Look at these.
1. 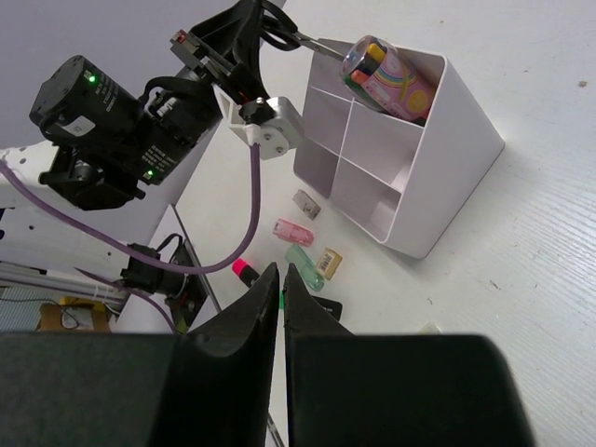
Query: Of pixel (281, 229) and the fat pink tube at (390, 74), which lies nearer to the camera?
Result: The fat pink tube at (390, 74).
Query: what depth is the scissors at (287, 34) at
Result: 377 mm.
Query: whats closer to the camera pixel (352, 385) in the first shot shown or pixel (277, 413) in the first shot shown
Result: Pixel (352, 385) in the first shot shown.
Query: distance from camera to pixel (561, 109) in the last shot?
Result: 318 mm.
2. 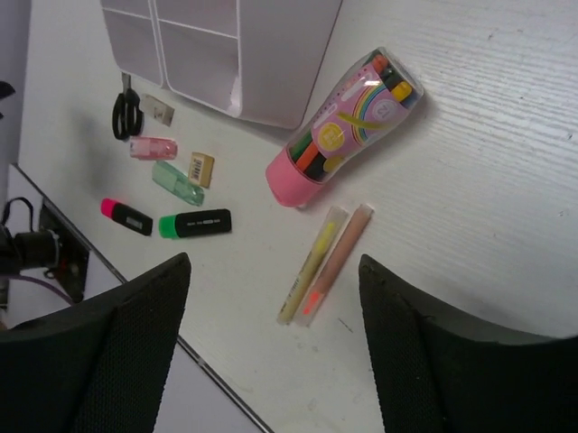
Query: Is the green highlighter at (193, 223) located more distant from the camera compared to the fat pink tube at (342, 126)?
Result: Yes.
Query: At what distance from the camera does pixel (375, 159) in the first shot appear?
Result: 385 mm.
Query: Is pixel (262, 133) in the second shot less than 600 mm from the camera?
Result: Yes.
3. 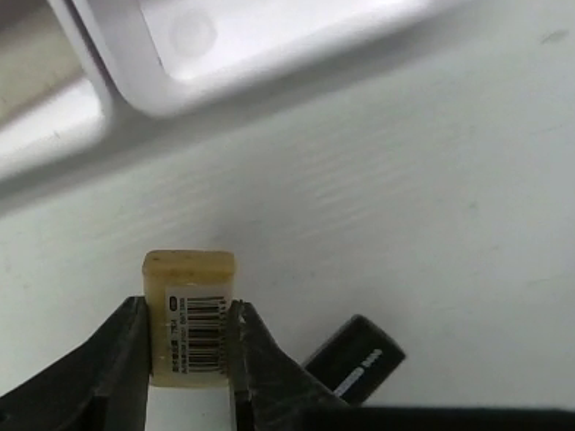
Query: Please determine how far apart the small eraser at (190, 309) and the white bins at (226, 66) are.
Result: 87 mm.
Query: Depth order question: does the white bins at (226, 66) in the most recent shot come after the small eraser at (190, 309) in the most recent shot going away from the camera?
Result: Yes.
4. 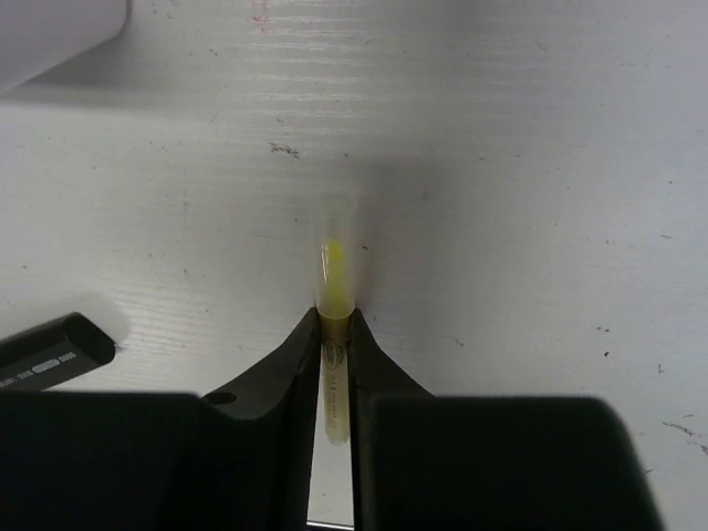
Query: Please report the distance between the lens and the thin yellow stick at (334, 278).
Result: 137 mm.
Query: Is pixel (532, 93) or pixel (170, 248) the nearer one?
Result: Pixel (532, 93).
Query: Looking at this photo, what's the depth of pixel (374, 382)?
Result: 86 mm.
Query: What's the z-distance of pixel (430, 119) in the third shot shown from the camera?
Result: 199 mm.
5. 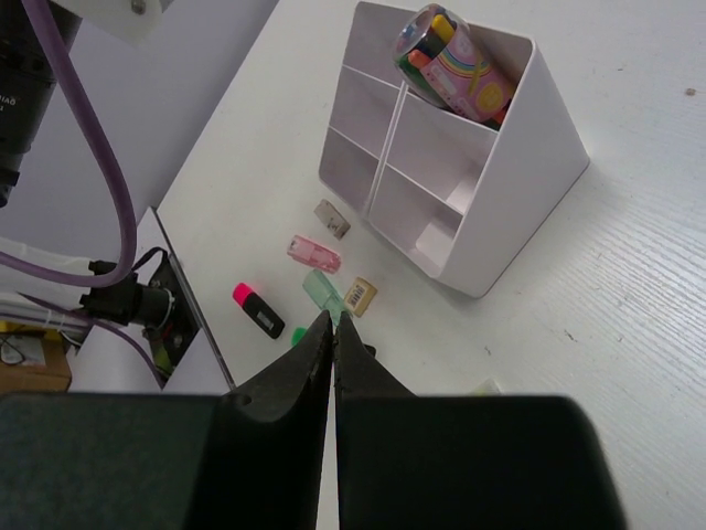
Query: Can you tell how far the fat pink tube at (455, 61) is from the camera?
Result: 262 mm.
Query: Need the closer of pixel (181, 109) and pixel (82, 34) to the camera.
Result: Pixel (82, 34).
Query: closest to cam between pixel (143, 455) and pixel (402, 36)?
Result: Pixel (143, 455).
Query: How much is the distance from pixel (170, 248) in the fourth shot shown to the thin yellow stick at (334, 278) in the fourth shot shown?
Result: 53 mm.
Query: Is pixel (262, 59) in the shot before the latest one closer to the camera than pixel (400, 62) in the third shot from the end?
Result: Yes.
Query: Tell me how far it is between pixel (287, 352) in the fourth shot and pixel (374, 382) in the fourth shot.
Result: 27 mm.
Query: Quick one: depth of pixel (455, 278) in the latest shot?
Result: 317 mm.
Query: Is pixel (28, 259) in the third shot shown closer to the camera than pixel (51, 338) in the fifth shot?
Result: Yes.
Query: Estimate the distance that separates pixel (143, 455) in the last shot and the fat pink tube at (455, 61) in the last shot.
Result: 282 mm.
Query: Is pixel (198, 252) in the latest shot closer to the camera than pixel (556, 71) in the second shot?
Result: No.
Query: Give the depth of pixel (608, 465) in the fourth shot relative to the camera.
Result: 30 mm.
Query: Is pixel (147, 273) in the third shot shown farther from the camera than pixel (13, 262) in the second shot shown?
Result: No.
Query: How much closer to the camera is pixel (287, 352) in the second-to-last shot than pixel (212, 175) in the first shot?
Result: 725 mm.
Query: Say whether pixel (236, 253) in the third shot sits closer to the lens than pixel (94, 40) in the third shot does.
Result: No.
